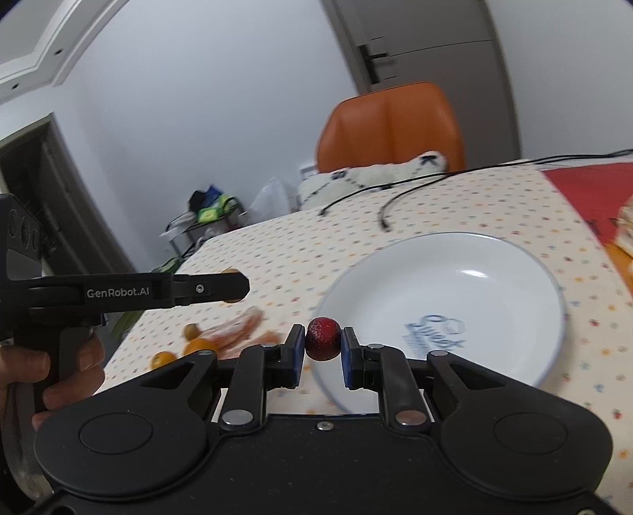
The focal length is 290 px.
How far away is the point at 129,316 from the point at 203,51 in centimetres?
220.5

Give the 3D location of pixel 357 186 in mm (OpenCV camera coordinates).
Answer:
(89, -208, 800)

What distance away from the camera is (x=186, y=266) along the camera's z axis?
57.6 centimetres

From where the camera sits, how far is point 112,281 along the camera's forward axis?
109 mm

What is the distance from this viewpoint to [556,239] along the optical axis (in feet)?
0.836

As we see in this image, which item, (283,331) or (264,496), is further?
(283,331)

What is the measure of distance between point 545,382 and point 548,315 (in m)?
0.049

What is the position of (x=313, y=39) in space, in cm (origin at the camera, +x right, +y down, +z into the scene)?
(-6.6, -121.5, 128.3)

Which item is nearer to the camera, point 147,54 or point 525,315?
point 525,315

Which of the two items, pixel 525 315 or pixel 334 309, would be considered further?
pixel 334 309

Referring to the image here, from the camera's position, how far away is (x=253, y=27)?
1.268 m

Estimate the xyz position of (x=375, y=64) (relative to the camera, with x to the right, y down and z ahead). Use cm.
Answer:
(26.6, -104.9, 130.8)

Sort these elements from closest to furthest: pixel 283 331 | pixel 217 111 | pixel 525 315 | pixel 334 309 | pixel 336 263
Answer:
pixel 525 315 < pixel 334 309 < pixel 283 331 < pixel 336 263 < pixel 217 111

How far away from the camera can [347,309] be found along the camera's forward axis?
26.8cm

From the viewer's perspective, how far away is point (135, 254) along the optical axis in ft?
8.011

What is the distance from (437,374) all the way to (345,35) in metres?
1.692

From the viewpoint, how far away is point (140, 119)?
1.700 metres

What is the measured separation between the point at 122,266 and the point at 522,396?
3.012 m

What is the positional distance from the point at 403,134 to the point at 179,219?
170.9cm

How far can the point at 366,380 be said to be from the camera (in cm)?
9.5

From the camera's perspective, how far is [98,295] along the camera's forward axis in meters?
0.105

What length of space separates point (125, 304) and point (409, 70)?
165.8cm

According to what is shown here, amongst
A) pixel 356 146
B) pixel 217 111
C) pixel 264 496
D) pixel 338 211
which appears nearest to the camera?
pixel 264 496
